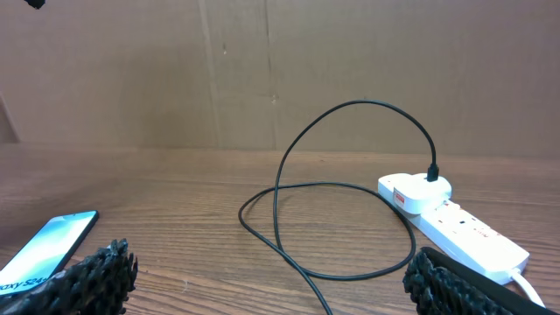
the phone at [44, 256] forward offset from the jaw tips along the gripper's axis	21.4 cm
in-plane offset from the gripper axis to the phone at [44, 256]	Left: 31.5 cm and down: 20.9 cm
